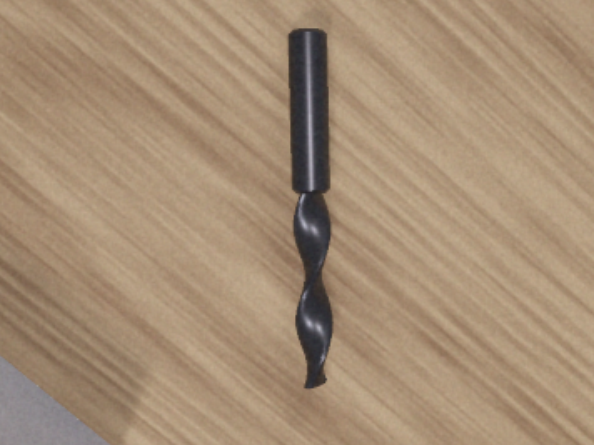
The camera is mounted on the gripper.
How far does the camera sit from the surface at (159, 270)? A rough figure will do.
roughly 22 centimeters
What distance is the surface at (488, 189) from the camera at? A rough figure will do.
roughly 22 centimeters
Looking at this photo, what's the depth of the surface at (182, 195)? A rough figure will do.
roughly 22 centimeters
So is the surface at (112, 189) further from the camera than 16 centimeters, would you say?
yes
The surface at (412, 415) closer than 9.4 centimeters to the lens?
no
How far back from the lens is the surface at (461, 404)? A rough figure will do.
roughly 23 centimeters
